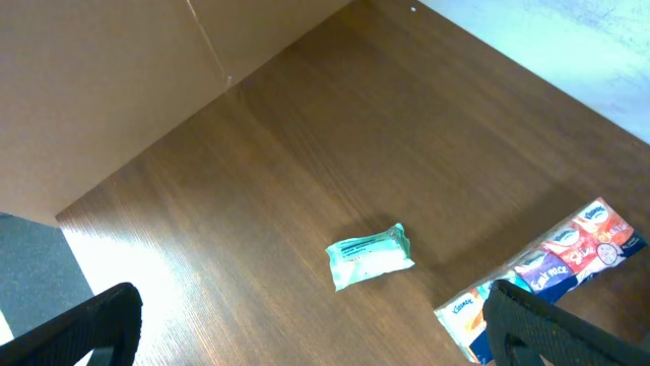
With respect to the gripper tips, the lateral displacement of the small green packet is 6 centimetres right.
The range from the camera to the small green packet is 45 centimetres.
